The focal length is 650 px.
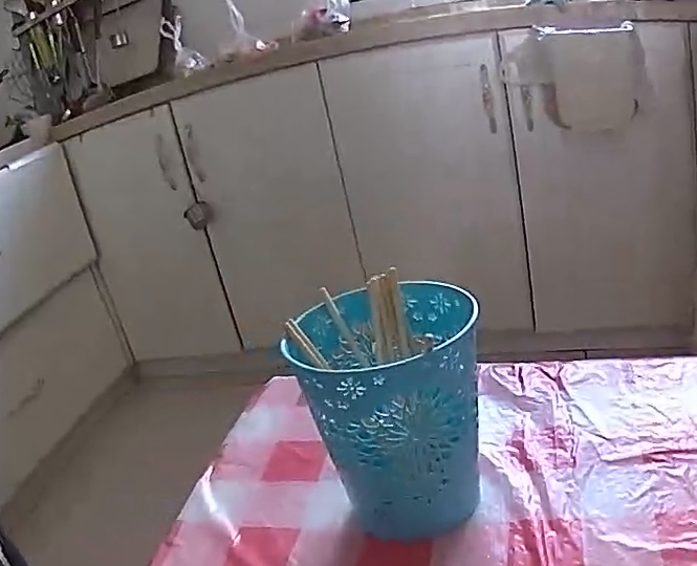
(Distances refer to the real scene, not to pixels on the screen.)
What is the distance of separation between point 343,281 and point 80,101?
111.9 centimetres

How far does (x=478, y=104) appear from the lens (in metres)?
1.259

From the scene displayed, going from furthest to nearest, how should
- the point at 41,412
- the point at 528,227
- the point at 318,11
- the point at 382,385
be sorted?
the point at 318,11
the point at 41,412
the point at 528,227
the point at 382,385

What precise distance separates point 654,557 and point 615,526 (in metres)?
0.041

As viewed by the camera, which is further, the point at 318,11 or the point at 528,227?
the point at 318,11

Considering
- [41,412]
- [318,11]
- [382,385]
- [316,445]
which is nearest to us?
[382,385]

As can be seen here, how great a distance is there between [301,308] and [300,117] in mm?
471

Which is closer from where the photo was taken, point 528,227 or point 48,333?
point 528,227

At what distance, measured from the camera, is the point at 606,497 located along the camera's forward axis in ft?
1.436

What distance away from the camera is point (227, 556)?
47.6cm

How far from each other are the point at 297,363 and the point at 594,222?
3.398 ft

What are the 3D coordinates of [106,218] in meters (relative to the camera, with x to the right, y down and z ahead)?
(-0.635, -0.193, 1.619)

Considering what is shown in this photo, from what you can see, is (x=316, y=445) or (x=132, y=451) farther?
(x=132, y=451)

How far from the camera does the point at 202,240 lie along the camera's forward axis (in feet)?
5.155

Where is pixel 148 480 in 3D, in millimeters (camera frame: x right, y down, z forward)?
(-466, 429, 1373)

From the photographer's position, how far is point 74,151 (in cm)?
156.2

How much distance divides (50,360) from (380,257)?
852mm

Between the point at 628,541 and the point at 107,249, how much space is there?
5.084 feet

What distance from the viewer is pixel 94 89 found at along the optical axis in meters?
1.875

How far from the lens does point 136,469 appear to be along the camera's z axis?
56.06 inches

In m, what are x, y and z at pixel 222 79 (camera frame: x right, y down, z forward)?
(-0.286, -0.468, 1.391)

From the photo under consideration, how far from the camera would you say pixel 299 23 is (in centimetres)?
162.7

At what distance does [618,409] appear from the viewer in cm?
53.5
